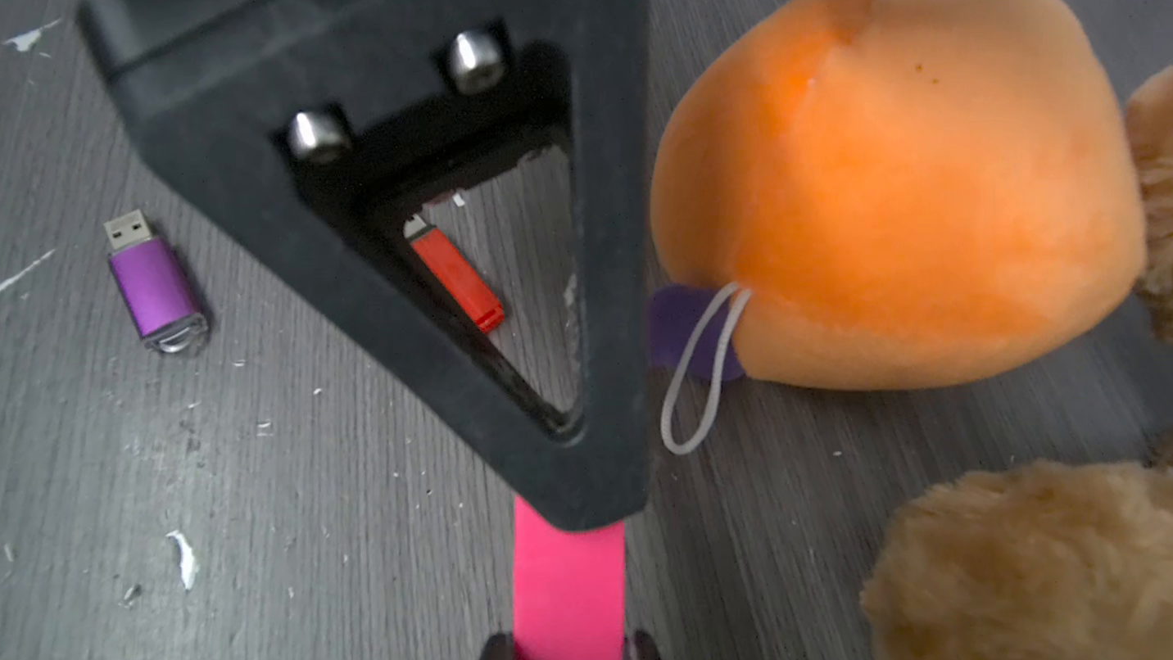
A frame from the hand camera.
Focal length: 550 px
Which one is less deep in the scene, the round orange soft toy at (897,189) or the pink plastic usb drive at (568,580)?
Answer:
The closer one is the pink plastic usb drive.
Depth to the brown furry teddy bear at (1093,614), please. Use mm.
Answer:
98 mm from the camera.
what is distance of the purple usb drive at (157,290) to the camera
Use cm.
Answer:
The purple usb drive at (157,290) sits about 17.2 cm away.
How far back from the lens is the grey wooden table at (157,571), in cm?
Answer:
Around 14.9 cm.
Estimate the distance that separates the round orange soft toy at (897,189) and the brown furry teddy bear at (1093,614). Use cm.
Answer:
About 8.1 cm apart.
